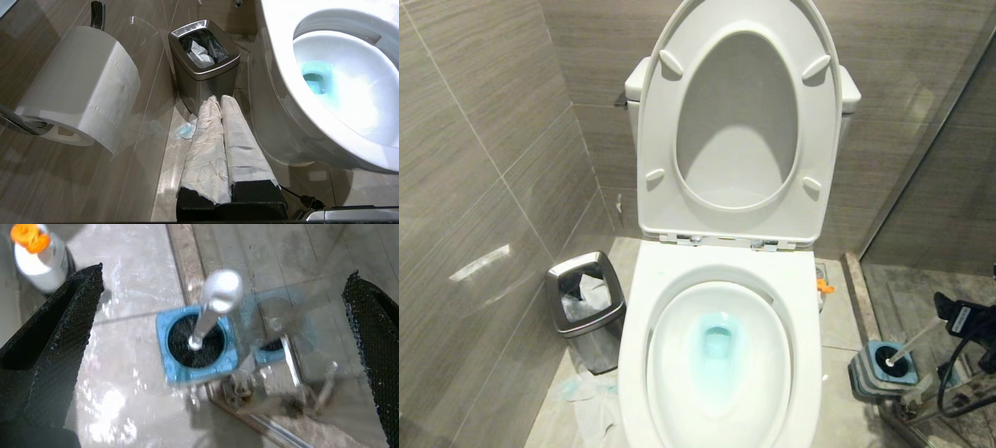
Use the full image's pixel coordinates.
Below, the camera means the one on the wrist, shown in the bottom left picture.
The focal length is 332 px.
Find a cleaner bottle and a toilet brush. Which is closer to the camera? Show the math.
Cleaner bottle: at (42, 257), depth ≈ 39.6 cm
Toilet brush: at (216, 304), depth ≈ 19.9 cm
Comparison: 19.9 < 39.6
Closer to the camera: toilet brush
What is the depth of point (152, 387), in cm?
59.9
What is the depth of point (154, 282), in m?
0.657
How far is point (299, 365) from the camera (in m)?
0.285
